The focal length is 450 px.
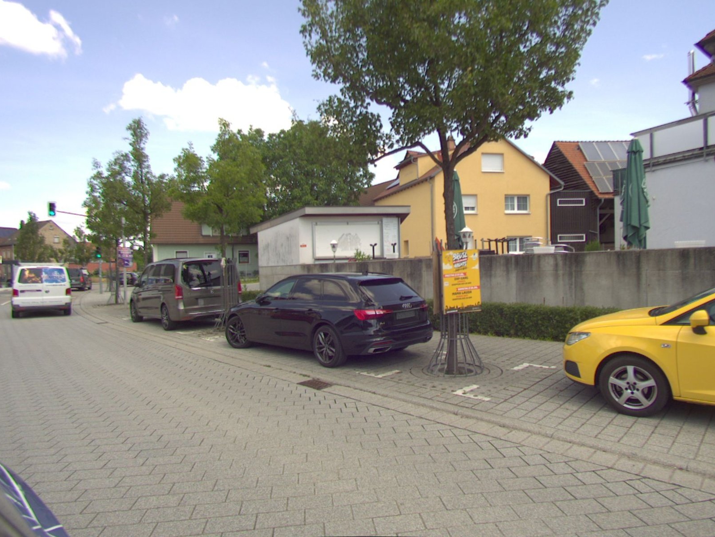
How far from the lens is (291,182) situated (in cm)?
4024

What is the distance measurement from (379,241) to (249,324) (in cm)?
815

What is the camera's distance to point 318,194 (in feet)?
128

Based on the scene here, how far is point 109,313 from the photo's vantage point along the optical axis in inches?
757

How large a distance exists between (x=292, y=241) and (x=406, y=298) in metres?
9.71

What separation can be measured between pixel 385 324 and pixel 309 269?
8964mm

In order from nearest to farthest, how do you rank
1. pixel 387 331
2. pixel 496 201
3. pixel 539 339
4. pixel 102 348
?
pixel 387 331 < pixel 539 339 < pixel 102 348 < pixel 496 201

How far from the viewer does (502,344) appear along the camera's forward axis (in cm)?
833

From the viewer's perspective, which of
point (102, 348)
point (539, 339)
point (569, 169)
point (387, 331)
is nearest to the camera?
point (387, 331)

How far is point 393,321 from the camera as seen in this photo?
6698 mm

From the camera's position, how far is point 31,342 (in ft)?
36.5

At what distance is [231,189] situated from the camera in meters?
10.9

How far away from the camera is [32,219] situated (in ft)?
253

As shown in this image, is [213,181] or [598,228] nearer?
[213,181]

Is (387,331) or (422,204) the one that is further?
(422,204)

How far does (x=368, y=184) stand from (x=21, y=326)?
34.2m

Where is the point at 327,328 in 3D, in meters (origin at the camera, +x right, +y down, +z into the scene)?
(-0.45, 0.89, 6.78)

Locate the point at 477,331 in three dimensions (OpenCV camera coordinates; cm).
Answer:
(259, 131, 952)

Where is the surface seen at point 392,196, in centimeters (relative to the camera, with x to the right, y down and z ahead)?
(286, -564, 3607)

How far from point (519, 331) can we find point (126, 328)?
439 inches

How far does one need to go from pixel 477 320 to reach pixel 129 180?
13.6 meters

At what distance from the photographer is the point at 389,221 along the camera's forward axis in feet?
52.0
